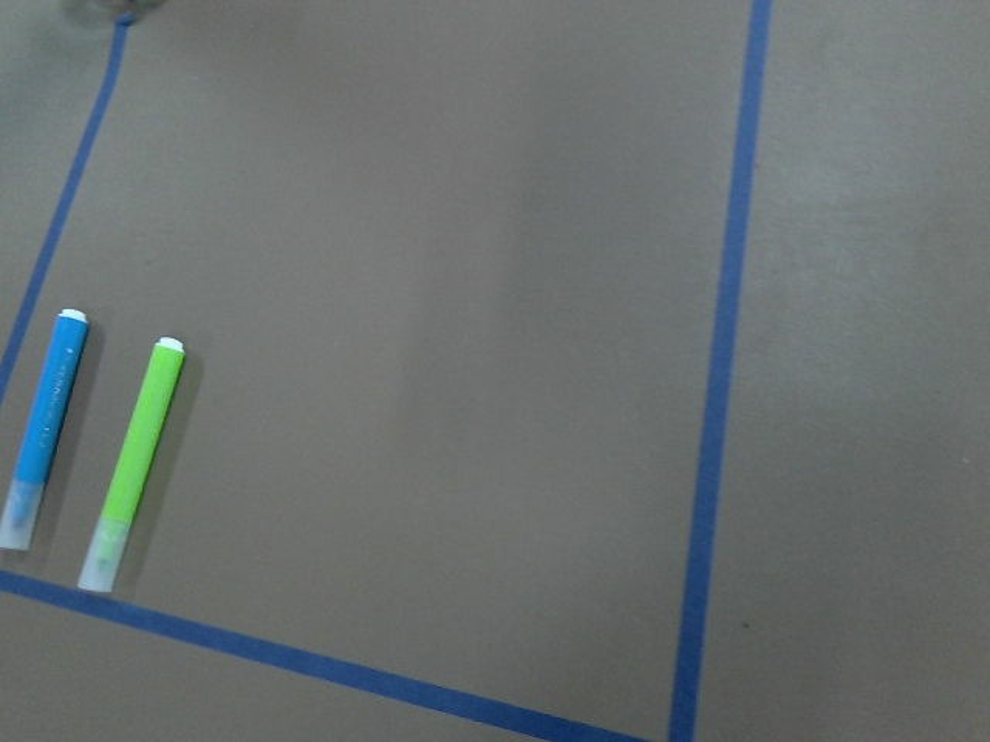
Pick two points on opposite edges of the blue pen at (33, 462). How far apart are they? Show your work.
True size ≈ 13.1 cm
Edge pixels: (10, 548), (76, 311)
Size in the image = √((76 - 10)² + (548 - 311)²) = 246 px
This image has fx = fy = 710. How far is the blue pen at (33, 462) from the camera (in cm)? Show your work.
Depth = focal length × true size / size in the image = 710 × 13.1 / 246 = 37.8 cm
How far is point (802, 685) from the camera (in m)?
0.285
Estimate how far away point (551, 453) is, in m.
0.332
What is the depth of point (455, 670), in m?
0.313
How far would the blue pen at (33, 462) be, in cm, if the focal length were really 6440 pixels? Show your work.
Depth = focal length × true size / size in the image = 6440 × 13.1 / 246 = 342.9 cm
